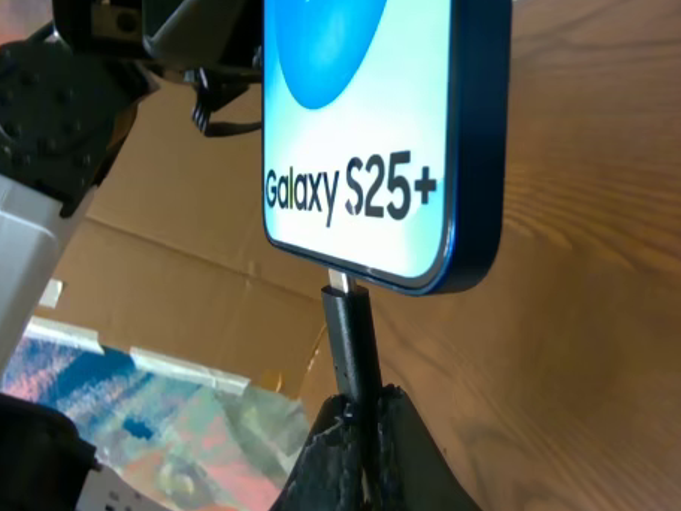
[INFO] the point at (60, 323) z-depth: 0.87 m
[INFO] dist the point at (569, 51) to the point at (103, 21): 0.59 m
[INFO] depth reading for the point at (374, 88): 0.07 m
